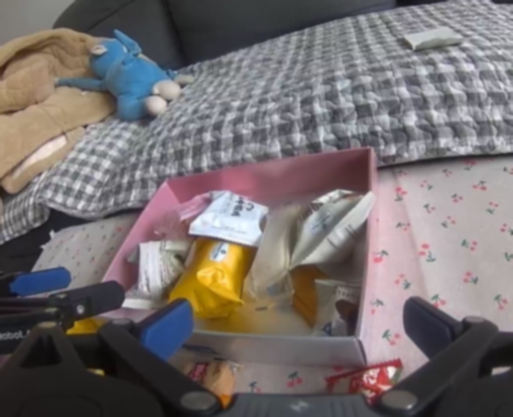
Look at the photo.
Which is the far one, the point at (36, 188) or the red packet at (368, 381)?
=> the point at (36, 188)
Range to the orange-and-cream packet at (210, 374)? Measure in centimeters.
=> 21.9 centimeters
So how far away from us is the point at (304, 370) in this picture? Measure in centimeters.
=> 22.0 centimeters
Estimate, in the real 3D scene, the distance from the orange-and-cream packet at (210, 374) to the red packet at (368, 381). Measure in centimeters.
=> 11.2 centimeters
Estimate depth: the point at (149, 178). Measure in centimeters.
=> 46.9 centimeters
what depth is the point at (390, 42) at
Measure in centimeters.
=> 44.5 centimeters
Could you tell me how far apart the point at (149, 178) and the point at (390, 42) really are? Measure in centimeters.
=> 40.7 centimeters
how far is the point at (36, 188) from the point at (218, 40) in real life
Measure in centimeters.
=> 56.1 centimeters
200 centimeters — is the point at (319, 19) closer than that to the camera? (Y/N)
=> Y
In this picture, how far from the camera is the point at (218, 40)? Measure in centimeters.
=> 79.0 centimeters
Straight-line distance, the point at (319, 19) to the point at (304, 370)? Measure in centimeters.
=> 74.8 centimeters
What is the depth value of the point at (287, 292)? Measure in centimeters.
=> 23.4 centimeters
